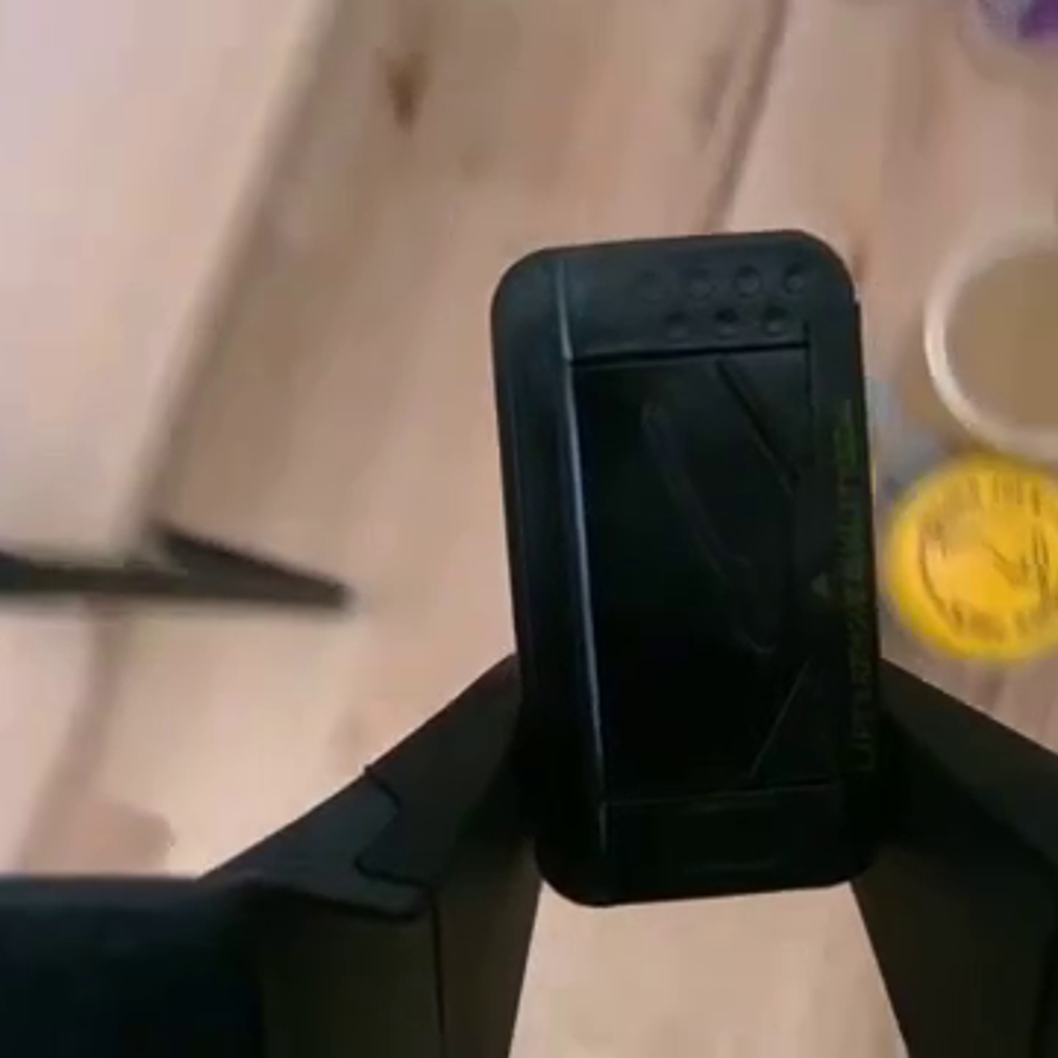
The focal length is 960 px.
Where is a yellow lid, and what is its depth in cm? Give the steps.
Location: (988, 562)
Endpoints: (985, 456), (985, 659)
Apparent size = 659 − 456 = 203 px
Real size ≈ 4.9 cm
Distance = focal length × real size / apparent size = 960 × 4.9 / 203 = 23.2 cm
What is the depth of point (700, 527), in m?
0.081
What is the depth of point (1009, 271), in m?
0.235
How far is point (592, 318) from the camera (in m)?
0.081
